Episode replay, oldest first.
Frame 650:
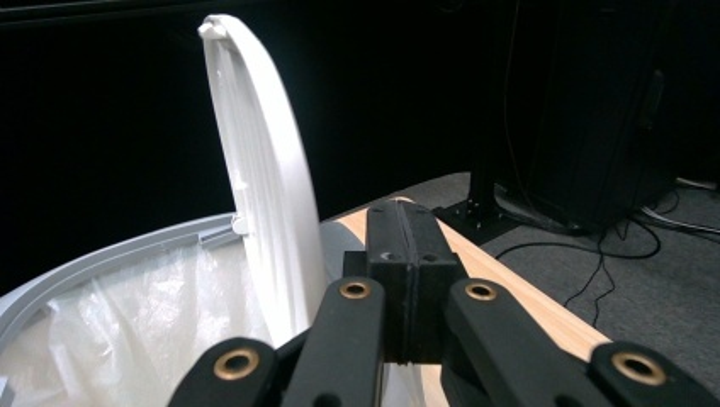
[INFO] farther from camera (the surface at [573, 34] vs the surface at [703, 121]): The surface at [703, 121]
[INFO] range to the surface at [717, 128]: 162 cm
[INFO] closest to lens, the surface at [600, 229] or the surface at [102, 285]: The surface at [102, 285]
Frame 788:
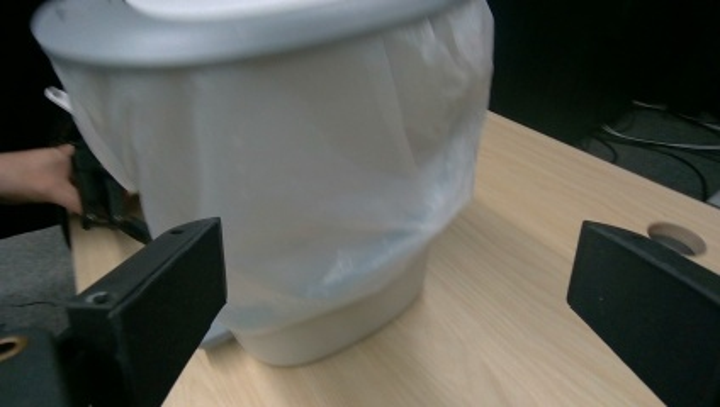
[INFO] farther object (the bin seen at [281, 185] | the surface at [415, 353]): The surface at [415, 353]
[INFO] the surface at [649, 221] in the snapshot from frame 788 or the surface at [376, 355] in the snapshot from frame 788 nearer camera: The surface at [376, 355] in the snapshot from frame 788
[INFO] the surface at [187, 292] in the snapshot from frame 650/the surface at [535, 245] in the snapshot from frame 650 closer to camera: The surface at [187, 292] in the snapshot from frame 650
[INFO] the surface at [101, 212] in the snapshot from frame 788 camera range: 36 cm
